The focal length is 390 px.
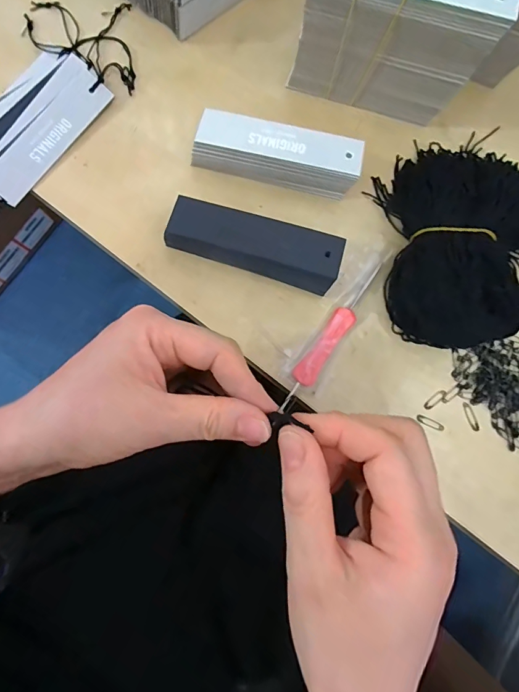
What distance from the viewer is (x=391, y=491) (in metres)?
0.179

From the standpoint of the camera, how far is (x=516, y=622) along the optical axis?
95.7 cm

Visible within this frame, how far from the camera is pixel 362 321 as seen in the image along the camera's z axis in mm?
303

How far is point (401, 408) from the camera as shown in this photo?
0.293m

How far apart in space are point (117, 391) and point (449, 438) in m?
0.230

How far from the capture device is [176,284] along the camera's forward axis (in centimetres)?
29.7

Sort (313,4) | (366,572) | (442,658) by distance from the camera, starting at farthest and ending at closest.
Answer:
(442,658)
(313,4)
(366,572)

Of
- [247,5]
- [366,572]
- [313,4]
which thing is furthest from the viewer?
[247,5]

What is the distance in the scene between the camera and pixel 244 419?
0.637ft

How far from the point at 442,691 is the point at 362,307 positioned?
76.2 cm

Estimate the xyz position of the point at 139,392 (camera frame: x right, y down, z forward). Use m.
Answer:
(-0.056, 0.021, 0.180)

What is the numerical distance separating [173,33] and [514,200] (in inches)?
12.57

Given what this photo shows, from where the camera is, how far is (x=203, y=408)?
18.8 centimetres

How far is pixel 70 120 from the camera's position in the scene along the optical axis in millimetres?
290

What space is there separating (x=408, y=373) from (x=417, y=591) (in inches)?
6.18

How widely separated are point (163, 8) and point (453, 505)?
0.452 metres

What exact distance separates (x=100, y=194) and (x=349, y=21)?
22.2 cm

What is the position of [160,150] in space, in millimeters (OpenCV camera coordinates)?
(-84, -165, 304)

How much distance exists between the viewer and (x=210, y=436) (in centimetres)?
19.2

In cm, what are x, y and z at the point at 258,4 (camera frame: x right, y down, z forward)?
(0.0, -32.8, 33.4)

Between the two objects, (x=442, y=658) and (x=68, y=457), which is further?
(x=442, y=658)

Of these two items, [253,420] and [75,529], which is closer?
[253,420]

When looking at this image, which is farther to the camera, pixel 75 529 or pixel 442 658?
pixel 442 658
